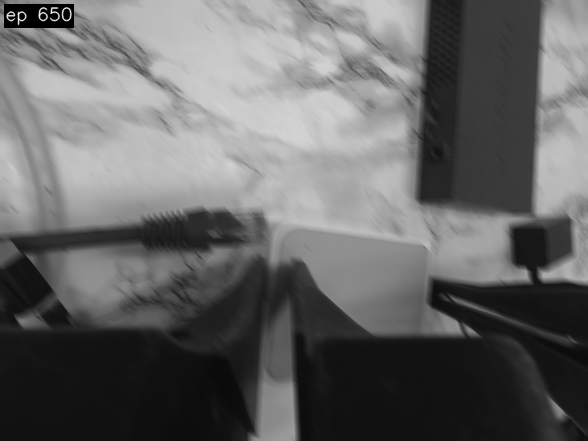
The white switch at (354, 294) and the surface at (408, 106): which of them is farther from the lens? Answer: Looking at the white switch at (354, 294) and the surface at (408, 106), the one further back is the surface at (408, 106).
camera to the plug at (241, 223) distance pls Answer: The estimated depth of the plug at (241, 223) from the camera is 13.0cm.
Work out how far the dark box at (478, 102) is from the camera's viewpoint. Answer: The distance between the lens and the dark box at (478, 102) is 21.9cm.
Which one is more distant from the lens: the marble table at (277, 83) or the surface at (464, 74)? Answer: Between the marble table at (277, 83) and the surface at (464, 74), the object deeper in the scene is the surface at (464, 74).
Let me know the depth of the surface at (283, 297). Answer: The distance from the camera to the surface at (283, 297) is 15.2cm.
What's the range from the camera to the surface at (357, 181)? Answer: The depth of the surface at (357, 181) is 20.0cm.
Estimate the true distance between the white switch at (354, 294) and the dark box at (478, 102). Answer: The actual distance between the white switch at (354, 294) and the dark box at (478, 102) is close to 14.5cm.
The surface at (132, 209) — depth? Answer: The depth of the surface at (132, 209) is 13.7cm.
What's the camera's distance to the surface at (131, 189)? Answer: From the lens, the surface at (131, 189) is about 13.7cm away.
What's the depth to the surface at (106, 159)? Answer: Along the camera's viewing axis, the surface at (106, 159) is 13.2cm out.
